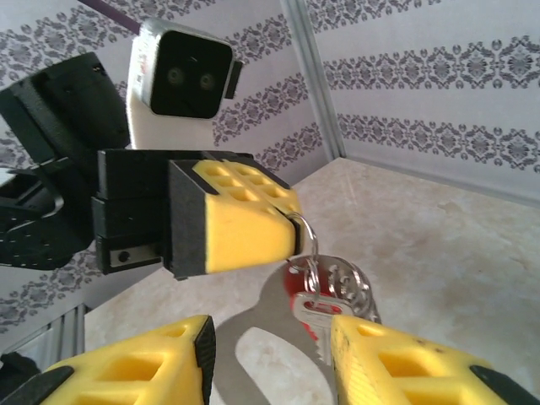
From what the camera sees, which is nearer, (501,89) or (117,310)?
(501,89)

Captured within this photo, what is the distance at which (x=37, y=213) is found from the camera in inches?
9.27

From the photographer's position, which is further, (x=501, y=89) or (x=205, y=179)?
(x=501, y=89)

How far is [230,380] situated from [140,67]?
0.406 m

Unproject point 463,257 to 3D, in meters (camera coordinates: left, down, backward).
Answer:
(-0.275, 0.074, -0.468)

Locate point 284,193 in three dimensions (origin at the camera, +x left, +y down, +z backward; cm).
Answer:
(-0.7, -0.6, -16.1)

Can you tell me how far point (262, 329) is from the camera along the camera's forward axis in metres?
0.491

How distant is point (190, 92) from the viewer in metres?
0.174

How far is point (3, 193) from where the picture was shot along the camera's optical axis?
243 mm

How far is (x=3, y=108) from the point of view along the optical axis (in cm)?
21.3

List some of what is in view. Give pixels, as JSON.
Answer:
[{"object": "key", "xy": [312, 313]}]

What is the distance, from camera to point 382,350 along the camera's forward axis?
2.77 inches

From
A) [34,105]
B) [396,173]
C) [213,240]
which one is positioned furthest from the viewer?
[396,173]

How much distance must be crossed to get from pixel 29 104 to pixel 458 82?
586mm

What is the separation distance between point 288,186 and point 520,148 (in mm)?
517

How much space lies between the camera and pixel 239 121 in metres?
0.783

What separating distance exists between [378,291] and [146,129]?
404 mm

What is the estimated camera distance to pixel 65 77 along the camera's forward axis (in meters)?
0.203
